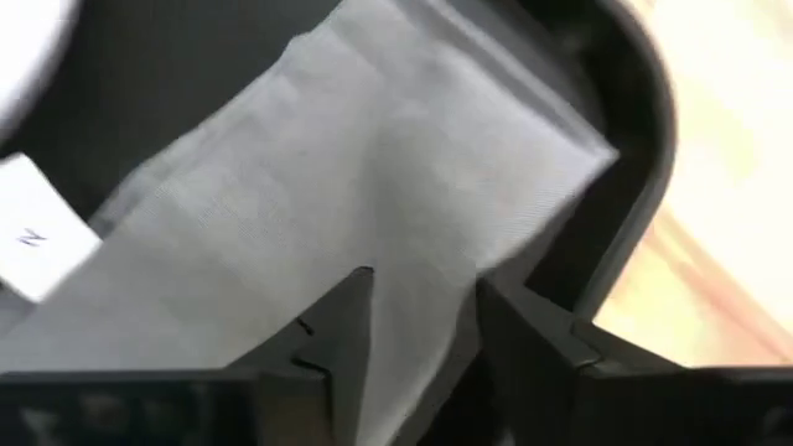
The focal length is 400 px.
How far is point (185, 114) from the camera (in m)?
0.143
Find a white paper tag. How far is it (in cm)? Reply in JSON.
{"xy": [47, 240], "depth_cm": 11.8}
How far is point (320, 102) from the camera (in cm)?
15.7
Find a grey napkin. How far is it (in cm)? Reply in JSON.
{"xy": [378, 161], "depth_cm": 16.1}
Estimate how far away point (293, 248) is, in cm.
14.7
